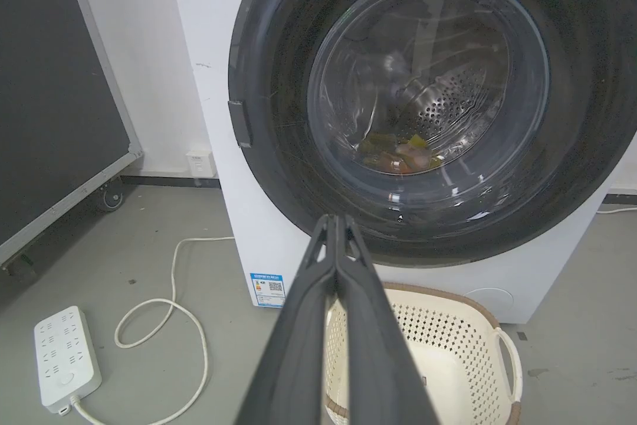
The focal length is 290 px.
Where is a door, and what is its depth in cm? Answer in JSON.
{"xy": [271, 154], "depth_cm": 40.8}
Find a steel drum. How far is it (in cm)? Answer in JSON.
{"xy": [442, 106], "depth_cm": 41.3}
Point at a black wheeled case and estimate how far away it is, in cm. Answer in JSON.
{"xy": [36, 118], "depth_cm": 71.5}
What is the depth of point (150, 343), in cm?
62.8
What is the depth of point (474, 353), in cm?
53.3
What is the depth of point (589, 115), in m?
0.327
